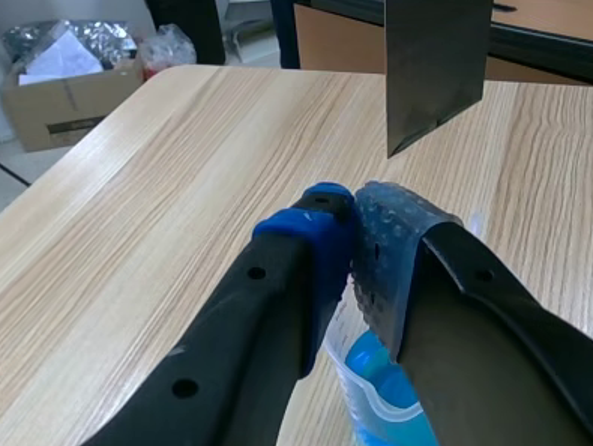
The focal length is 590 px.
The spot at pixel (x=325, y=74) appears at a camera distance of 626 mm.
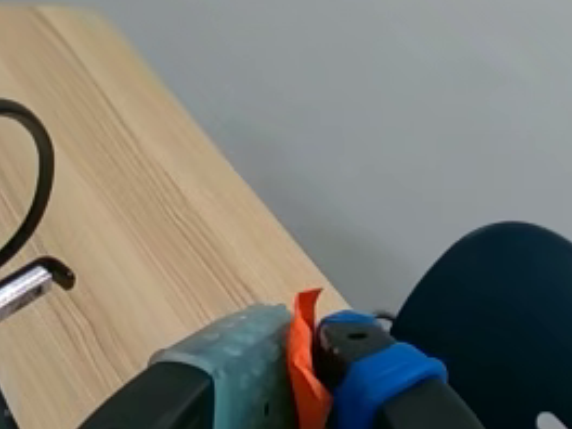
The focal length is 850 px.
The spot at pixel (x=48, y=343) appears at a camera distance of 593 mm.
